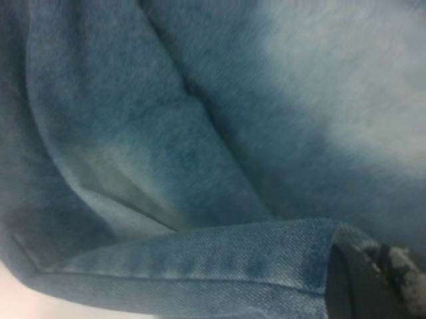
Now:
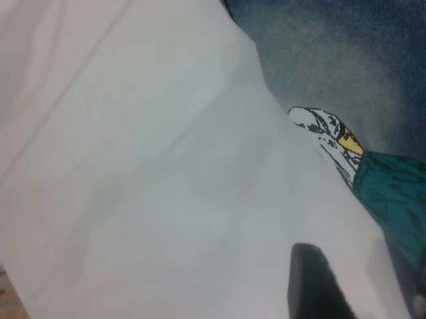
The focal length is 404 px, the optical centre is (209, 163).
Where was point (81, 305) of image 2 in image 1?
out of view
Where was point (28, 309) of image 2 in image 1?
out of view
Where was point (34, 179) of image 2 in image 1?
out of view
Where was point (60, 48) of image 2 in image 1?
out of view
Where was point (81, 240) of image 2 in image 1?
out of view
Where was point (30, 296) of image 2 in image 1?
out of view
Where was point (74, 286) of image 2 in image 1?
out of view
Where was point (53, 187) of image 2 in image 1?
out of view
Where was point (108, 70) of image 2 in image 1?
out of view
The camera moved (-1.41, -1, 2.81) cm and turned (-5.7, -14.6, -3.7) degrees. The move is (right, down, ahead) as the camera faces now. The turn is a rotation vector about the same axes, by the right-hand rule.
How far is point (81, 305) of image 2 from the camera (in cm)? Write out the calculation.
In image 1: out of view, so can't triangulate
Depth by eye ~ 31.9 cm
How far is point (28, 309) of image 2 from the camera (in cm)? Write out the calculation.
In image 1: out of view, so can't triangulate
Depth by eye ~ 34.5 cm
